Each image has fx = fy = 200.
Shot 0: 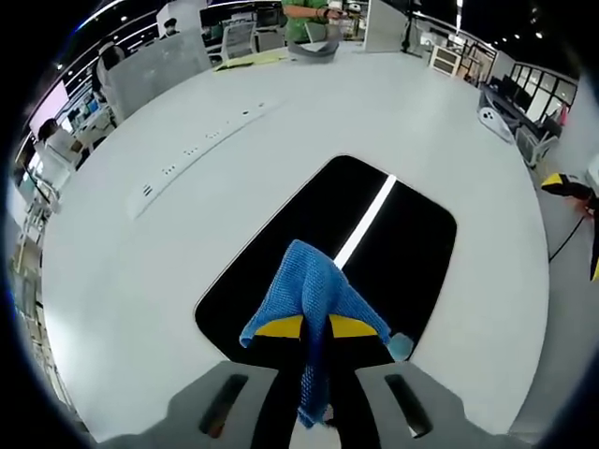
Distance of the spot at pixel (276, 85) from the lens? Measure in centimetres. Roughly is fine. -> 35 centimetres
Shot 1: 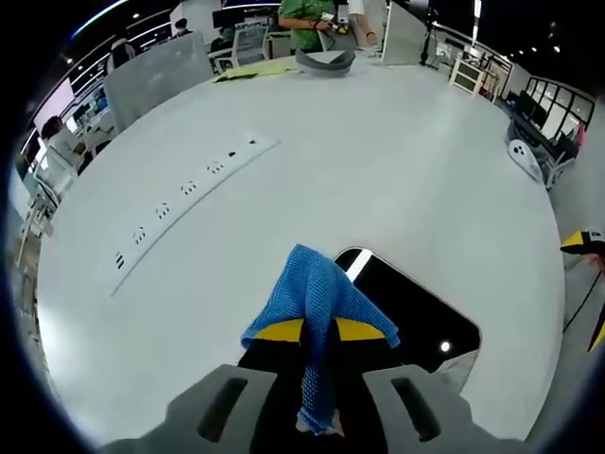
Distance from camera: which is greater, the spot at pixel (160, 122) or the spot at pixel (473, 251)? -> The spot at pixel (160, 122)
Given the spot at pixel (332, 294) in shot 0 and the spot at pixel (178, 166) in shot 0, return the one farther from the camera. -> The spot at pixel (178, 166) in shot 0
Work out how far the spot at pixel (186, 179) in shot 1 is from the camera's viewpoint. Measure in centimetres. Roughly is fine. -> 22 centimetres
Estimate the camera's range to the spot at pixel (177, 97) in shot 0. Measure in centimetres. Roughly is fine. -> 39 centimetres
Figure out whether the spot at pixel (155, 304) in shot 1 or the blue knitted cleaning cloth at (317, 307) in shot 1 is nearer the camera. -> The blue knitted cleaning cloth at (317, 307) in shot 1
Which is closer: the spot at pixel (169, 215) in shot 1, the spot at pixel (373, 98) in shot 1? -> The spot at pixel (169, 215) in shot 1
